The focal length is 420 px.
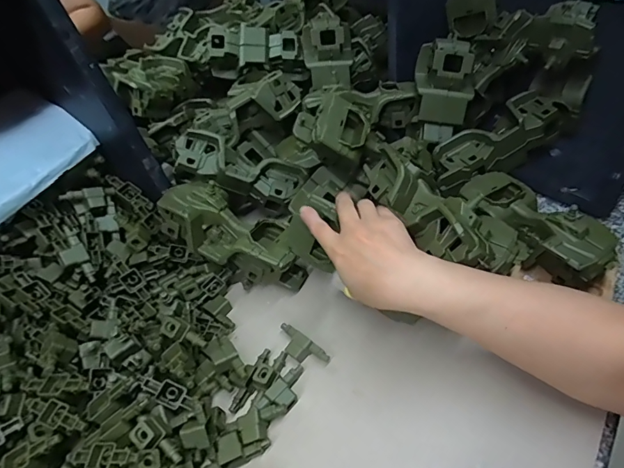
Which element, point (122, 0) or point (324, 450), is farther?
point (122, 0)

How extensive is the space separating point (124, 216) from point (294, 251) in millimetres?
227

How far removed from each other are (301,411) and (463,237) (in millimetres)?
223

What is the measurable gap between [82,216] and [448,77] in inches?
18.97

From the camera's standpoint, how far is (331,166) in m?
0.541

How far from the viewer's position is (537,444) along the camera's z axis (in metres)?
0.342

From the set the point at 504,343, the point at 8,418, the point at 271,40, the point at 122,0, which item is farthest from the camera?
the point at 122,0

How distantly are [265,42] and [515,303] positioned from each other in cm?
57.3

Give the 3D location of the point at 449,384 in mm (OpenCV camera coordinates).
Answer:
(132, 144, 389)

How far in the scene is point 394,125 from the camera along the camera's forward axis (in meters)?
0.605

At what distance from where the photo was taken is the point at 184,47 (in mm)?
760

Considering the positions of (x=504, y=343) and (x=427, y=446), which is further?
(x=427, y=446)

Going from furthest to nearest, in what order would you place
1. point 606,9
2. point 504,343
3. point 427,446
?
point 606,9, point 427,446, point 504,343

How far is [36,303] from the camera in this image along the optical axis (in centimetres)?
47.5

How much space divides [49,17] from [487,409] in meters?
0.523

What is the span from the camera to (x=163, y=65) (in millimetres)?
745

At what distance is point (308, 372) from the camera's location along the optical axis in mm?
432

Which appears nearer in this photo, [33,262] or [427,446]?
[427,446]

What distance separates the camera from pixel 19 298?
471 mm

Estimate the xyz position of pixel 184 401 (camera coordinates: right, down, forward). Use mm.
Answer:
(-117, 156, 404)

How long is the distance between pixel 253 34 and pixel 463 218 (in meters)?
0.498

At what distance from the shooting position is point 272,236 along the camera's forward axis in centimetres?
52.6

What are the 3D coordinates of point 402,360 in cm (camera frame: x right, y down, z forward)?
(9.2, 12.8, 41.7)
